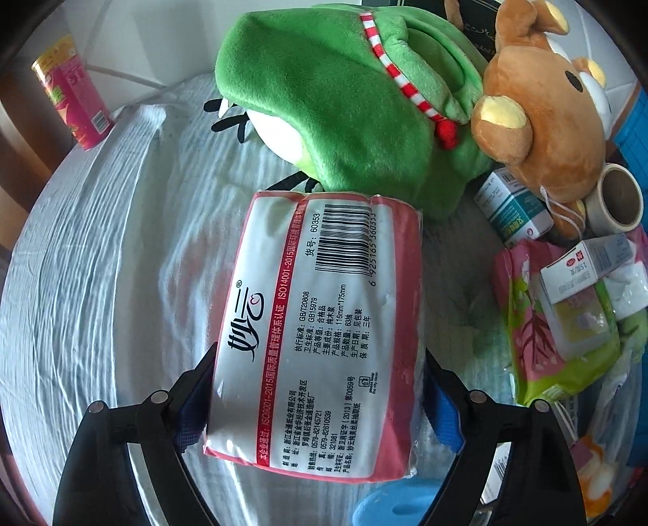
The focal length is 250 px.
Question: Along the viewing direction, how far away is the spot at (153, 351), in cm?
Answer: 12.4 centimeters

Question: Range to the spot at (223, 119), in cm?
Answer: 14.4 centimeters

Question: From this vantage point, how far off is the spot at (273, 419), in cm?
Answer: 6.9 centimeters

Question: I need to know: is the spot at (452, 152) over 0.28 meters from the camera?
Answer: No

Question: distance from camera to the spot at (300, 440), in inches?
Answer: 2.6 inches

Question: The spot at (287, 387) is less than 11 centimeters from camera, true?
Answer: Yes

